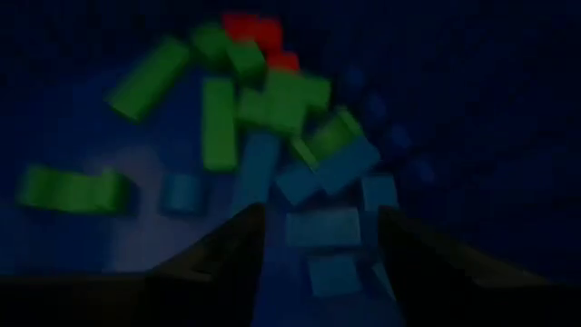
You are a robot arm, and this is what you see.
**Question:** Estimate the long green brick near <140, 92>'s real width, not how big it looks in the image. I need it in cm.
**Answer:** roughly 3.5 cm

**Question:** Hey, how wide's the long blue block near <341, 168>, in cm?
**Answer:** Roughly 2.6 cm.

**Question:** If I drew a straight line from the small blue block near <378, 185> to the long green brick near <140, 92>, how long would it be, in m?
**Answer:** The distance is about 0.218 m.

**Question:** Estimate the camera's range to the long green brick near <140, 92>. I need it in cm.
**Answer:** Its depth is about 25.7 cm.

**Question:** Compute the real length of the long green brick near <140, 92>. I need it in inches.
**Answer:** About 3.5 in, I think.

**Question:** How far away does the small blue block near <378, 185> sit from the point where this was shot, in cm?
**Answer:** Close to 23.4 cm.

